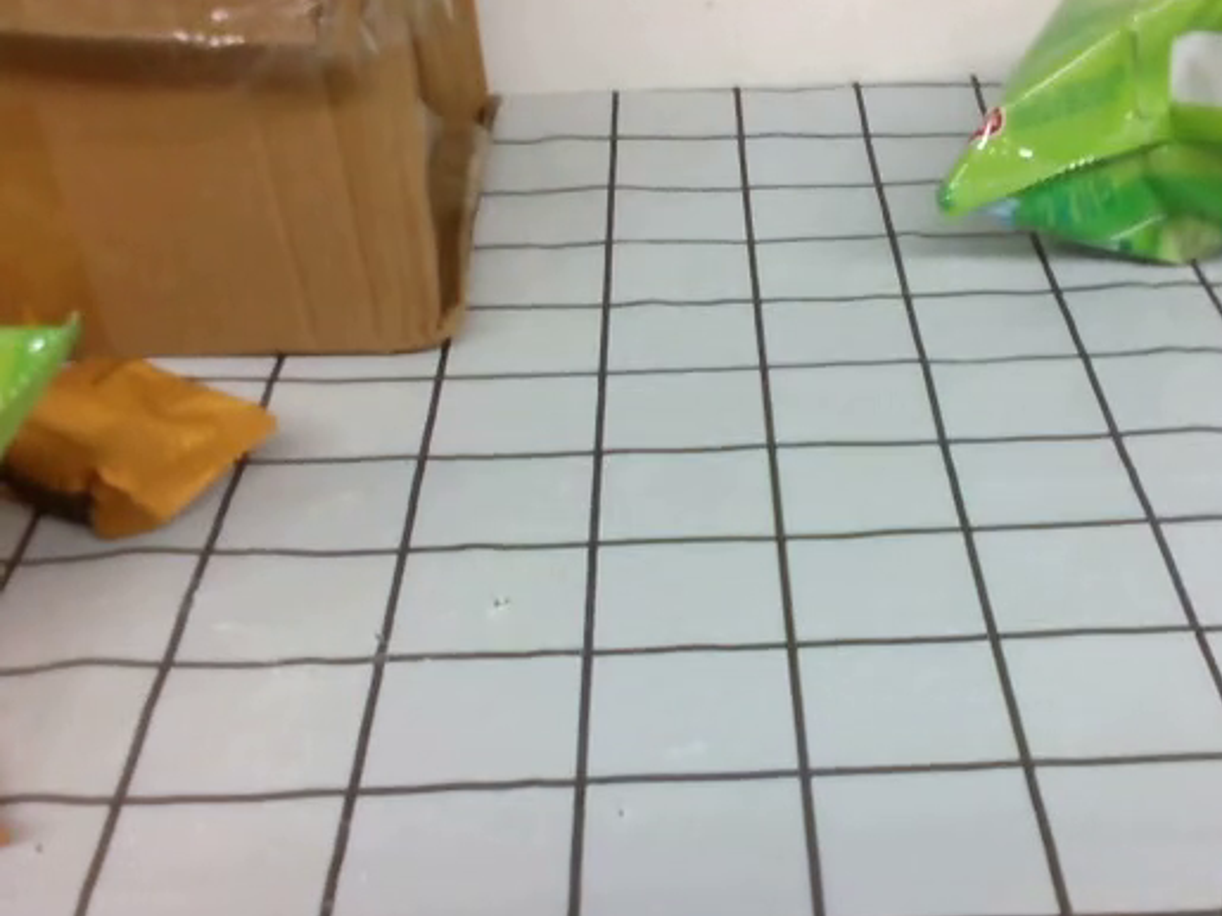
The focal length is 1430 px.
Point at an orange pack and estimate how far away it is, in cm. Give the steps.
Pixel: (131, 440)
Edge pixels: (88, 513), (183, 377)
Span in the image = sqrt((183 - 88)^2 + (513 - 377)^2) = 166 px
True span ≈ 4.4 cm
Distance from the camera = focal length * true span / span in the image = 1430 * 4.4 / 166 = 37.9 cm
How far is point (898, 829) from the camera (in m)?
0.314
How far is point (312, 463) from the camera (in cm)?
40.0
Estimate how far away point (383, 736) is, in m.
0.329
